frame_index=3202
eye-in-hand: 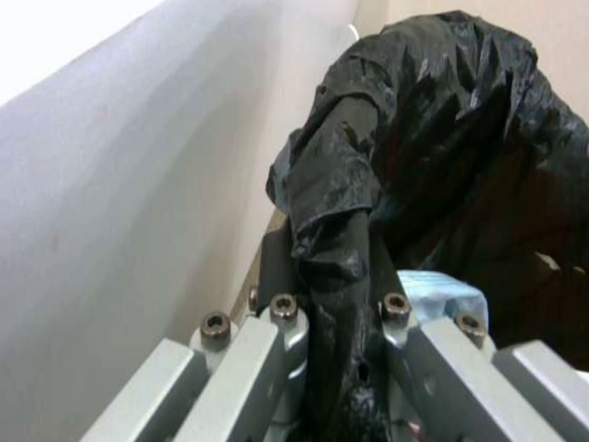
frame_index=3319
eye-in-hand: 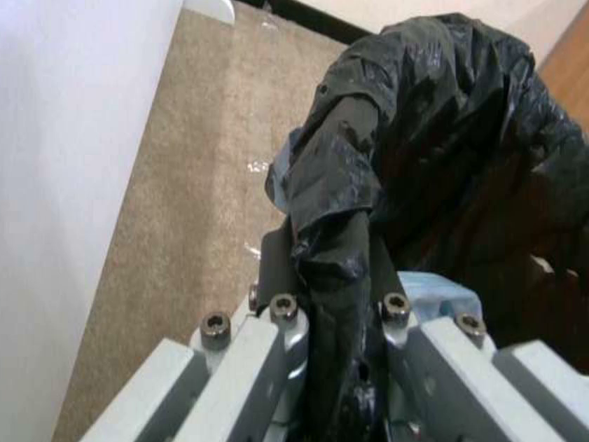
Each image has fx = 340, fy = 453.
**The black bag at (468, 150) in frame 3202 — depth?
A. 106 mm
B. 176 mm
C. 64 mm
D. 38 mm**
B

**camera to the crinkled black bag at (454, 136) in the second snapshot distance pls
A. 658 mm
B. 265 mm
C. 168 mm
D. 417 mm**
C

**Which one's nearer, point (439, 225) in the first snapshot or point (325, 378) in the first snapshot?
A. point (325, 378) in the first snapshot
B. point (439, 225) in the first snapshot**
A

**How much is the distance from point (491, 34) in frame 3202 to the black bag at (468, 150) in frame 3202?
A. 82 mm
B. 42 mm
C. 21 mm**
B

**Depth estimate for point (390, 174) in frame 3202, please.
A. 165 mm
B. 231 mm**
A

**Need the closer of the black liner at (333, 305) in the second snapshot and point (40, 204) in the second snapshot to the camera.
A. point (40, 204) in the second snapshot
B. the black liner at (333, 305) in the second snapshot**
B

